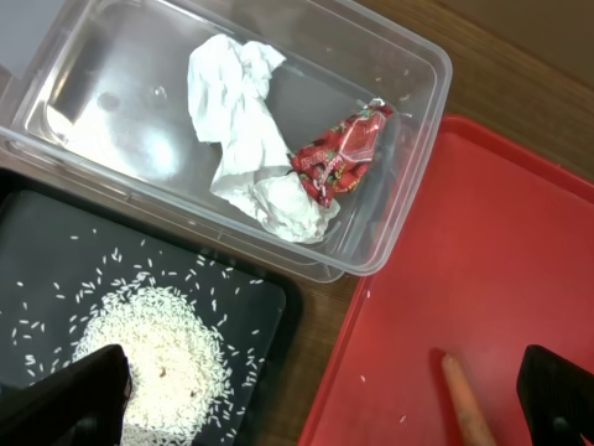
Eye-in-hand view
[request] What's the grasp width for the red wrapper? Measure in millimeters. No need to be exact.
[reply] 50
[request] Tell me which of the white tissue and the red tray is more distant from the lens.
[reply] red tray
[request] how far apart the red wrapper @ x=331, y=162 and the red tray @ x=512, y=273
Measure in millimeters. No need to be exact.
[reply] 225
